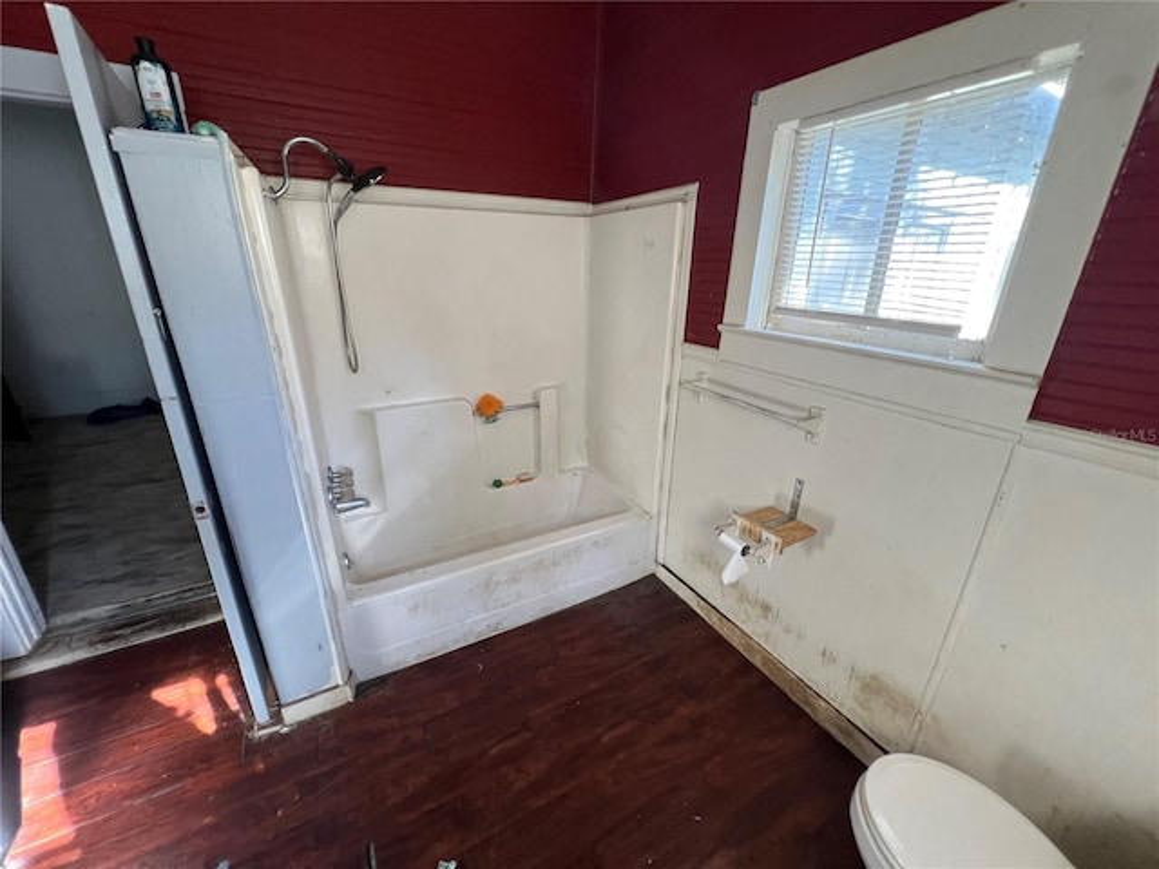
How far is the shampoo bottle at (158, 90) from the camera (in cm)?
100.4
